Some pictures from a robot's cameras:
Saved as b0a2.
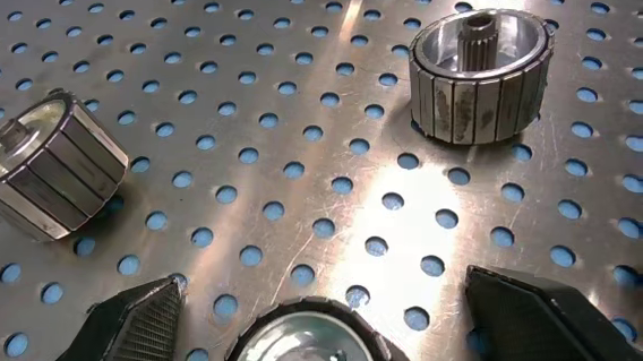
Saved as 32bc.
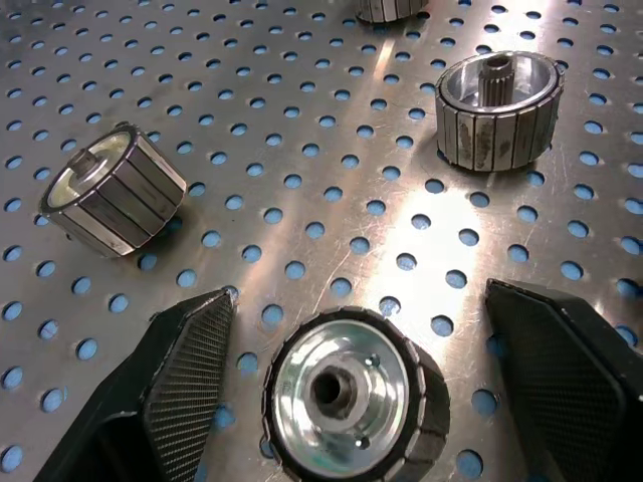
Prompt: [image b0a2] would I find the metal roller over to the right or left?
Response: left

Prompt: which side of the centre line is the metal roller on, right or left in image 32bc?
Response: left

